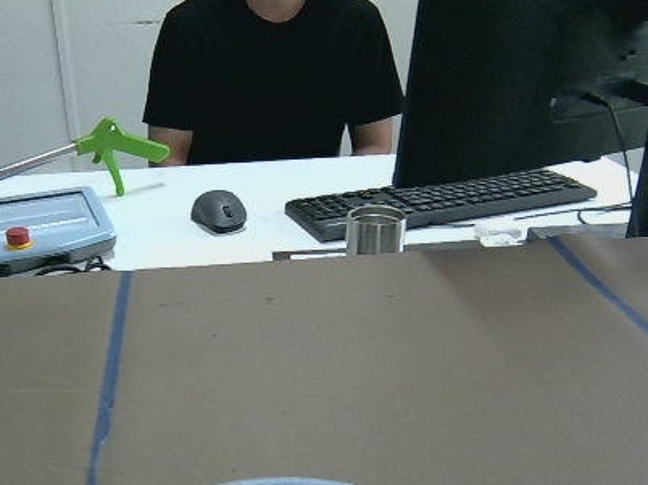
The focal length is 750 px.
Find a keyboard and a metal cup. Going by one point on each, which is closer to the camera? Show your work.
Keyboard: pixel (442, 203), depth ≈ 104.5 cm
Metal cup: pixel (376, 229), depth ≈ 71.8 cm
Comparison: 71.8 < 104.5
Closer to the camera: metal cup
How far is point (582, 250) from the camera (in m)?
0.679
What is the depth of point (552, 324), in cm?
56.3
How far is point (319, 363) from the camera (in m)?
0.527
